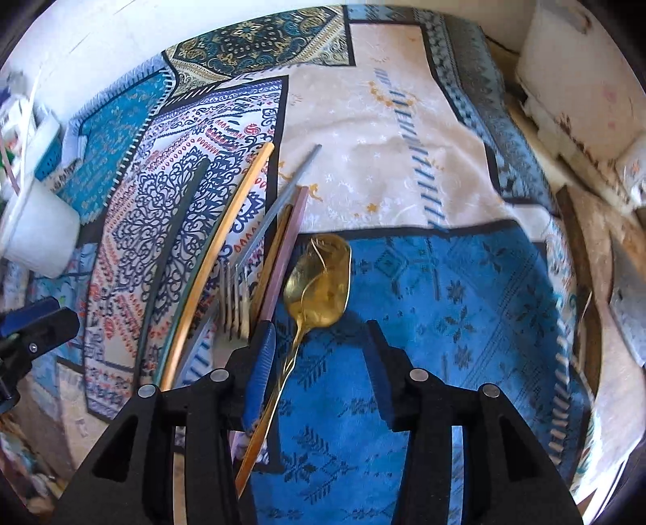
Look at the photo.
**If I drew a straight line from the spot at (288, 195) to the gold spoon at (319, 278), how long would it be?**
roughly 6 cm

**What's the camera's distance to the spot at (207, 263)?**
roughly 14 cm

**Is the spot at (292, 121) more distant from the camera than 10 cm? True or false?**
true

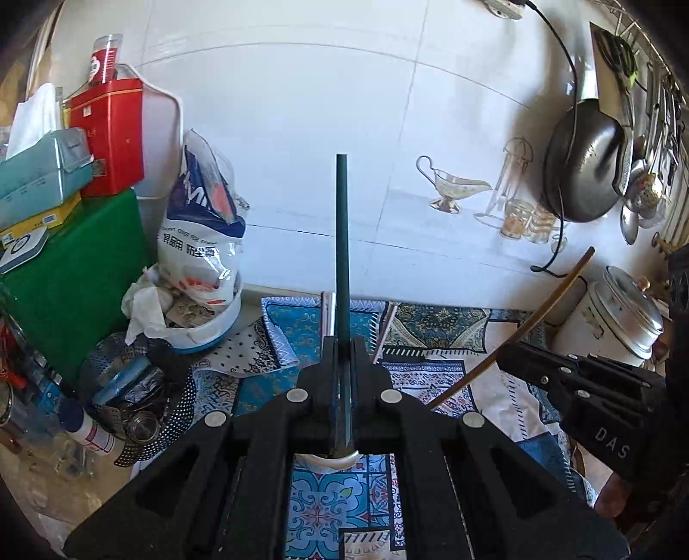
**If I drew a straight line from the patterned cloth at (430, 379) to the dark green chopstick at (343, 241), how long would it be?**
roughly 39 cm

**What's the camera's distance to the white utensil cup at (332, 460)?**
roughly 22 cm

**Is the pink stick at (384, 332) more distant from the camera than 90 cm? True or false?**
false

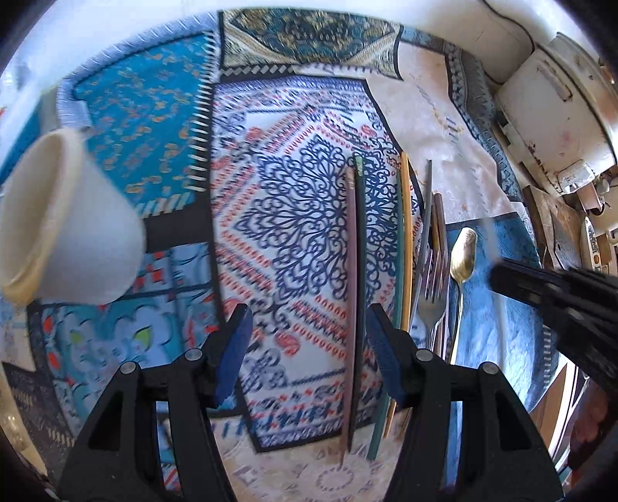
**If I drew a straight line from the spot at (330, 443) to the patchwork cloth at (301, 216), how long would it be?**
roughly 17 cm

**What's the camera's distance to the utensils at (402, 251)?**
roughly 16 cm

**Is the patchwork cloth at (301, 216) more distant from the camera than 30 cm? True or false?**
false

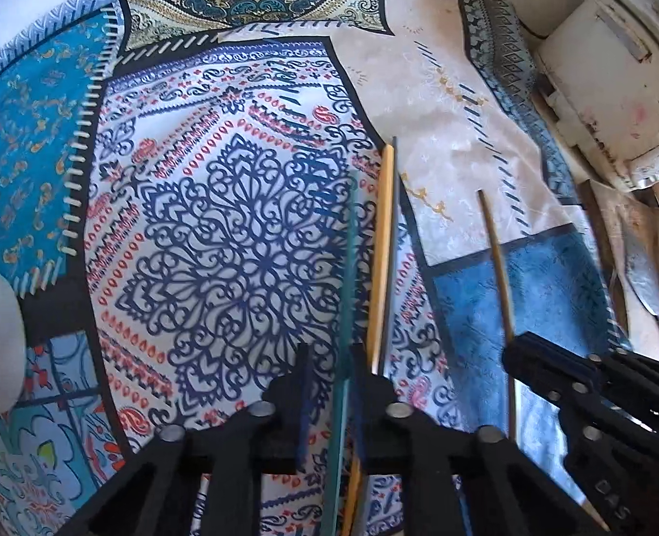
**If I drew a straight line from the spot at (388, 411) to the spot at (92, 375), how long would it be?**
roughly 13 cm

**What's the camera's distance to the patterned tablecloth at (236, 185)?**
roughly 14 cm

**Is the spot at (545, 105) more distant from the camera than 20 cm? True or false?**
true

